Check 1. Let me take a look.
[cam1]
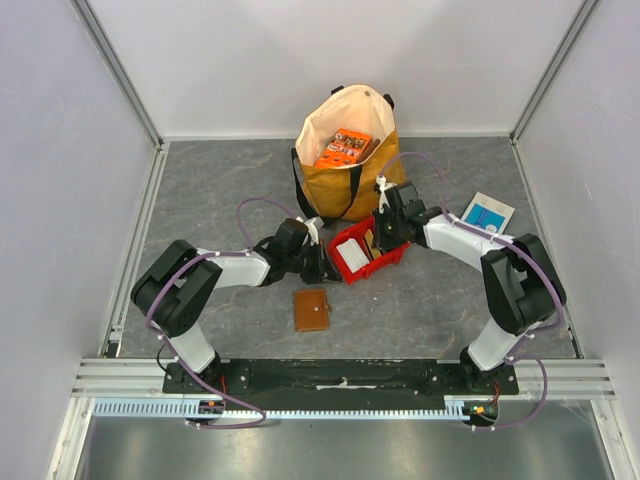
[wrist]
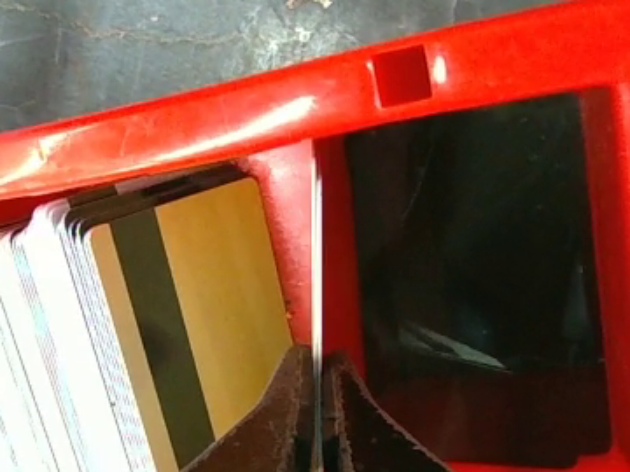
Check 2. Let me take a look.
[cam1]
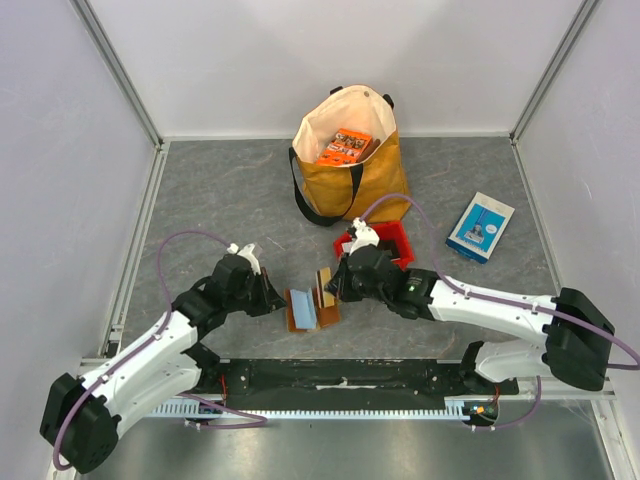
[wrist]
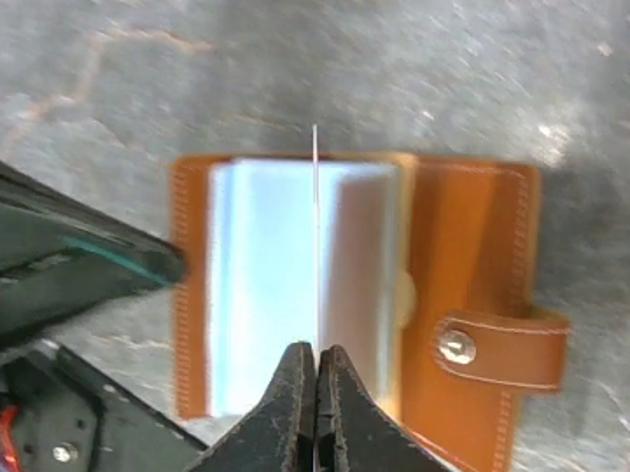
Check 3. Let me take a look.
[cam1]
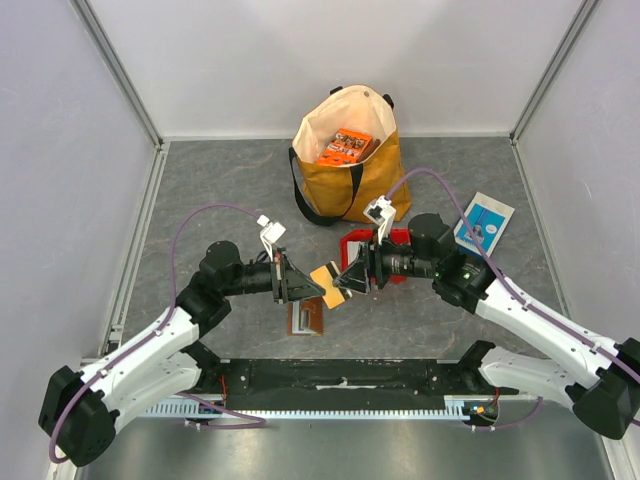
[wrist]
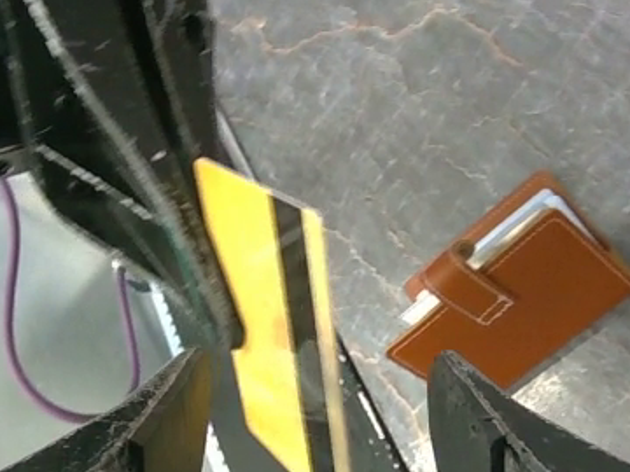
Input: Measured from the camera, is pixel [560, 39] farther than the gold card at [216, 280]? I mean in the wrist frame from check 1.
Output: No.
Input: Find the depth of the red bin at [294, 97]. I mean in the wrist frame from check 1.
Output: Roughly 3.3 inches.
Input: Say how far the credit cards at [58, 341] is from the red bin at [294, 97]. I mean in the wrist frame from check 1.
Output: Roughly 3.6 inches.
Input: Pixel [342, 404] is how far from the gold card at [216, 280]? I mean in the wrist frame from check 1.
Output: Roughly 2.4 inches.
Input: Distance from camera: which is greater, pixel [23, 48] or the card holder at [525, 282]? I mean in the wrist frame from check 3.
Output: The card holder at [525, 282].
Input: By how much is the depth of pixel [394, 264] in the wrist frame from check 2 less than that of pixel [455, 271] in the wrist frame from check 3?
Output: 2.8 inches.
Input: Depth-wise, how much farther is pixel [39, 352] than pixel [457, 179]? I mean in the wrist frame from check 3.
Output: Roughly 8.6 inches.
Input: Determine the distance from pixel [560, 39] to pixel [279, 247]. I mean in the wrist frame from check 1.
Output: Roughly 4.3 inches.
